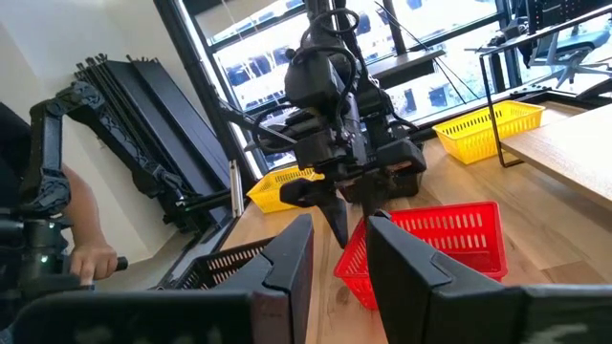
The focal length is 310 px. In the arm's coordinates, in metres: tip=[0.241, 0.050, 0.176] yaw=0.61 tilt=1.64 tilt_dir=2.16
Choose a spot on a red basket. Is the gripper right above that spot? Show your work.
Red basket: pixel (460, 228)
Going straight down, the gripper lands: below the picture
Error right in the picture: about 0.104 m
Error up in the picture: about 0.204 m
Picture right, in the arm's axes = (cos(yaw), sin(yaw)) = (cos(0.61), sin(0.61)) = (0.820, 0.573)
Picture up, in the arm's axes = (-sin(yaw), cos(yaw)) = (-0.573, 0.820)
Move = error right * picture right + error up * picture up = 0.104 * (0.820, 0.573) + 0.204 * (-0.573, 0.820) = (-0.032, 0.227) m
New position = tip + move = (0.241, 0.050) + (-0.032, 0.227) = (0.209, 0.277) m
Distance to move = sqrt((-0.032)^2 + 0.227^2) = 0.229 m
Lined up (within 0.02 m)? 0.229 >= 0.02, so no
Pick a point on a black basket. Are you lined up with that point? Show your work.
Black basket: pixel (211, 268)
Going straight down, the gripper lands: below the picture
Error right in the picture: about -0.224 m
Error up in the picture: about 0.301 m
Picture right, in the arm's axes = (cos(yaw), sin(yaw)) = (cos(0.61), sin(0.61)) = (0.820, 0.573)
Picture up, in the arm's axes = (-sin(yaw), cos(yaw)) = (-0.573, 0.820)
Move = error right * picture right + error up * picture up = -0.224 * (0.820, 0.573) + 0.301 * (-0.573, 0.820) = (-0.356, 0.118) m
New position = tip + move = (0.241, 0.050) + (-0.356, 0.118) = (-0.115, 0.168) m
Distance to move = sqrt((-0.356)^2 + 0.118^2) = 0.375 m
Lined up (within 0.02 m)? 0.375 >= 0.02, so no
